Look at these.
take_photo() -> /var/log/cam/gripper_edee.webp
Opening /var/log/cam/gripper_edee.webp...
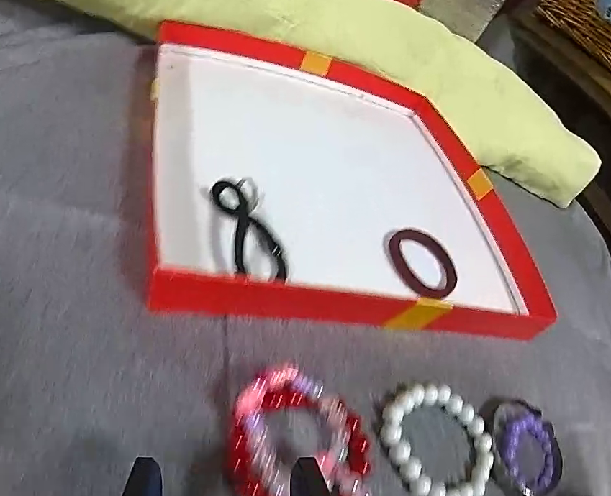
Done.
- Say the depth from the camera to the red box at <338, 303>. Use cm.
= 19.9
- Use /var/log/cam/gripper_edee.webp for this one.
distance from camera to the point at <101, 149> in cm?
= 22.5
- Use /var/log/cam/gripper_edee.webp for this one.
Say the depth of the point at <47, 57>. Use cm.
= 26.6
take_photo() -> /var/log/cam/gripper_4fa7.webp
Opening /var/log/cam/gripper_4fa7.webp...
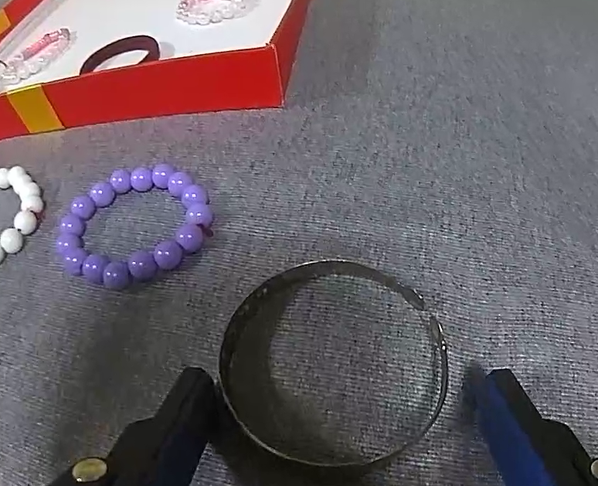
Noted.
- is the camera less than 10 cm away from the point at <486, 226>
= no
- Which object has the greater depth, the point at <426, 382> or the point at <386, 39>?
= point at <386, 39>
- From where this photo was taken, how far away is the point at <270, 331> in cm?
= 13.5
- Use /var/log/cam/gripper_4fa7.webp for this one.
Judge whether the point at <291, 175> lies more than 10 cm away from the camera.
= yes
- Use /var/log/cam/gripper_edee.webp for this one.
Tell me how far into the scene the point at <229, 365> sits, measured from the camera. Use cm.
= 17.2
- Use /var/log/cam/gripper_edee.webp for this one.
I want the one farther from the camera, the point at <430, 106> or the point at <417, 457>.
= point at <430, 106>
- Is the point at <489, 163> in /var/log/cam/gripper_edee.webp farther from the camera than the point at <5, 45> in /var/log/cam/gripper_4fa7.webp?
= yes
